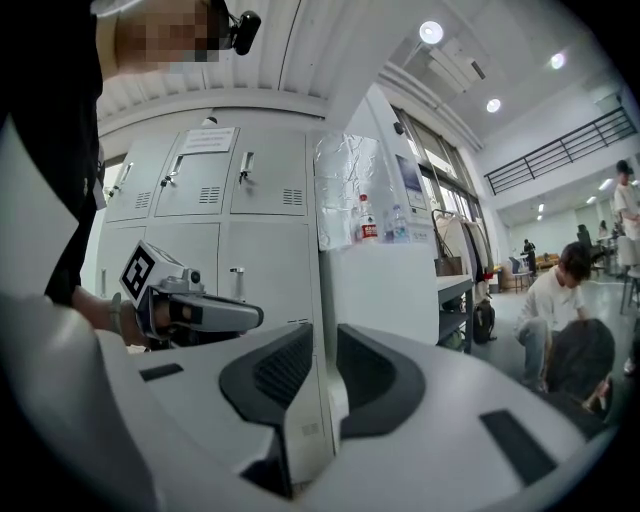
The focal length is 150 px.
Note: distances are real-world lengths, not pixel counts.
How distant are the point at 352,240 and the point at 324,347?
1.344 ft

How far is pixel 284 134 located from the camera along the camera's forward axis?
0.571 metres

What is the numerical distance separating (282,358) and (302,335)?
0.089 ft

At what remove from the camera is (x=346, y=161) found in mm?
650

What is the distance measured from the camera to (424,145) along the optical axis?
2918mm

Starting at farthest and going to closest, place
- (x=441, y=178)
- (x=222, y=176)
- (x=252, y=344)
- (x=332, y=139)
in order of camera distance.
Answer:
(x=441, y=178), (x=332, y=139), (x=222, y=176), (x=252, y=344)

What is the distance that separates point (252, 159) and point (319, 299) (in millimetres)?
582

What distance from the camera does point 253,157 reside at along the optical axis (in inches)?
19.99

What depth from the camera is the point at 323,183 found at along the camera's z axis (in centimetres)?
58.5

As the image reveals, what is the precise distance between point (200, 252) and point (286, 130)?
0.628m

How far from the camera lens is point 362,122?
1.294 metres

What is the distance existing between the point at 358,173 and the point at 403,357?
745 mm

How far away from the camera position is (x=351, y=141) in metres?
0.695

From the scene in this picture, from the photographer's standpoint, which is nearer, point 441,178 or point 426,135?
point 441,178

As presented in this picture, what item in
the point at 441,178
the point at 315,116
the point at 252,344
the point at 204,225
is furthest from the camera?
the point at 441,178

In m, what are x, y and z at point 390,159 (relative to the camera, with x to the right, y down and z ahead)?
(0.814, -1.093, 1.537)

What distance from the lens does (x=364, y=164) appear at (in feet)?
2.256

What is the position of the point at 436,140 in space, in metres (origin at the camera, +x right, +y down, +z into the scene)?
(3.571, -3.468, 3.381)

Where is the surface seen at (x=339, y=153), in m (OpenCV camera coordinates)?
(0.086, -0.471, 0.647)

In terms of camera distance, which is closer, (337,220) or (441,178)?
(337,220)

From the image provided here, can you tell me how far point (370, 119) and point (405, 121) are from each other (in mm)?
2796

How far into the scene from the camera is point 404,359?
6.4 centimetres

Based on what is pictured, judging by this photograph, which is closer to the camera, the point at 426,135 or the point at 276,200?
the point at 276,200
